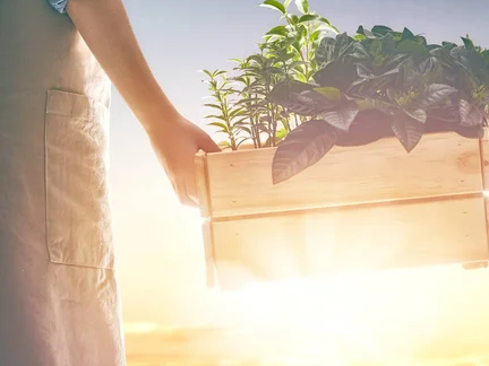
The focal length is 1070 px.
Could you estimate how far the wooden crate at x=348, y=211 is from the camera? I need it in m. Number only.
1.36

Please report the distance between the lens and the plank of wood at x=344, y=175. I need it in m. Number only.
1.35

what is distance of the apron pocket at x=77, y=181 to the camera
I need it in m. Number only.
1.41

